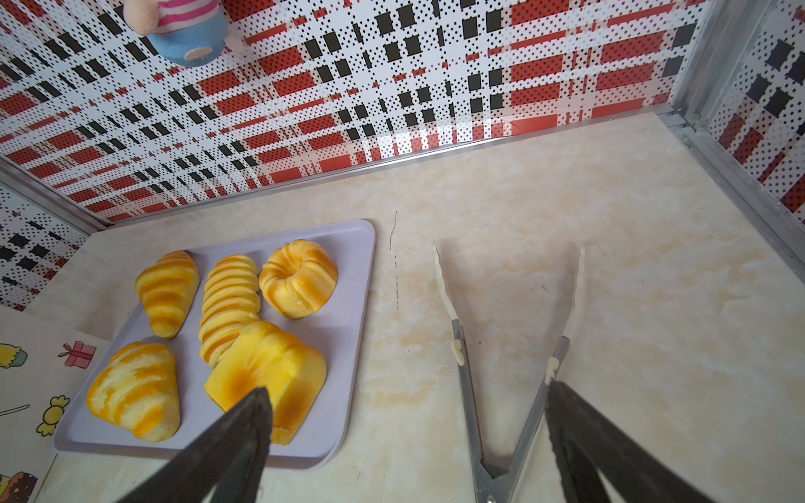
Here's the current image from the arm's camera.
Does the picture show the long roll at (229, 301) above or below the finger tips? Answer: Above.
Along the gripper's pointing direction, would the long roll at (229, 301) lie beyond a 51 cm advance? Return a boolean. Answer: False
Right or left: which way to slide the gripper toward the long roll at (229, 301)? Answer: Left.
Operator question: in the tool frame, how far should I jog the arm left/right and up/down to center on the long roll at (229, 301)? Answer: 22.1 cm left / 12.4 cm down.
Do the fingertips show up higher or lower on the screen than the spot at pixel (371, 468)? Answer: Higher.
